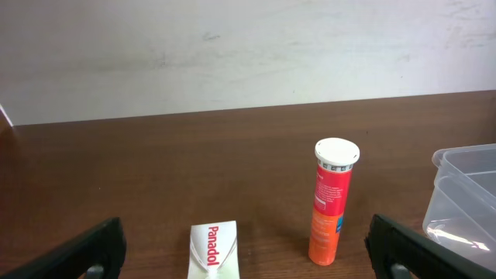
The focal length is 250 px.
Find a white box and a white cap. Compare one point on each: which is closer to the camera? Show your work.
White box: pixel (212, 236), depth: about 26.2 cm
White cap: pixel (336, 151), depth: about 20.0 cm
Comparison: 20.0 < 26.2
Closer: white cap
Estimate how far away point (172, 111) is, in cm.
62.0
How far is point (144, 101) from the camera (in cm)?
60.3
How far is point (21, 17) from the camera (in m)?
0.501
